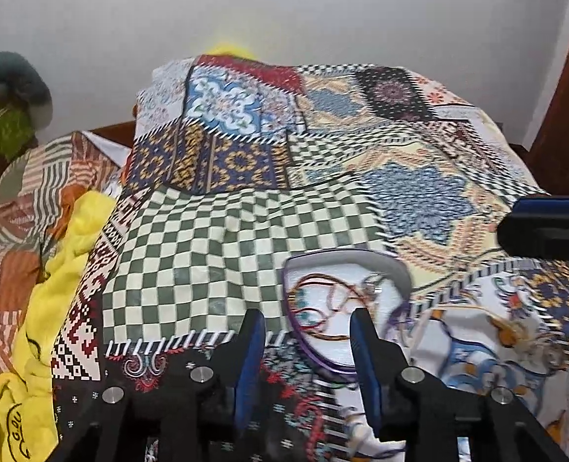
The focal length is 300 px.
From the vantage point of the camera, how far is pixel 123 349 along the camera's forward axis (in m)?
0.208

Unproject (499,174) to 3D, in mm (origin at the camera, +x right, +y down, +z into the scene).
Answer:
(412, -115, 471)

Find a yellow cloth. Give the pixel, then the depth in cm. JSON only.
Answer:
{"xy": [57, 279], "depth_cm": 27.3}

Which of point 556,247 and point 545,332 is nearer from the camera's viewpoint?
point 556,247

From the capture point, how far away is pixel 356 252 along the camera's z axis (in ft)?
0.773

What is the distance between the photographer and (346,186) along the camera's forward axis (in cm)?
33.4

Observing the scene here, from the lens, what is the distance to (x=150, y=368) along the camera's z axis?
202 millimetres

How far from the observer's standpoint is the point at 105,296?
0.750ft

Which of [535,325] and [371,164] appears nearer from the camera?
[535,325]

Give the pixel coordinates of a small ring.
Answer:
(375, 286)

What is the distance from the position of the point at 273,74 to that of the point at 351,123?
23.2 centimetres

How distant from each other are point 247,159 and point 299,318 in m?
0.274

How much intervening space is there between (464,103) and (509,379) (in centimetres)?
68.7

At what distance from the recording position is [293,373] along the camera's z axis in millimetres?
200

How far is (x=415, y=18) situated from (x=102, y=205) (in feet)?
4.891

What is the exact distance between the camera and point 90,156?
2.318 feet

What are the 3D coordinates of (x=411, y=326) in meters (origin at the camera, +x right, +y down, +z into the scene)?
(0.100, 0.076, 0.217)

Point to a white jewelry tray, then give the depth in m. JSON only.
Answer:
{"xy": [343, 263], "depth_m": 0.235}

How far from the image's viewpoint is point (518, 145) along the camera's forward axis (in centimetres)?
171.6

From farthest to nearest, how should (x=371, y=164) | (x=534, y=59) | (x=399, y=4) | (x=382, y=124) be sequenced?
(x=534, y=59) > (x=399, y=4) > (x=382, y=124) > (x=371, y=164)

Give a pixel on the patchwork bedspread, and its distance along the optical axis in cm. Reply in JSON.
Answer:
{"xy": [229, 245], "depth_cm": 27.2}
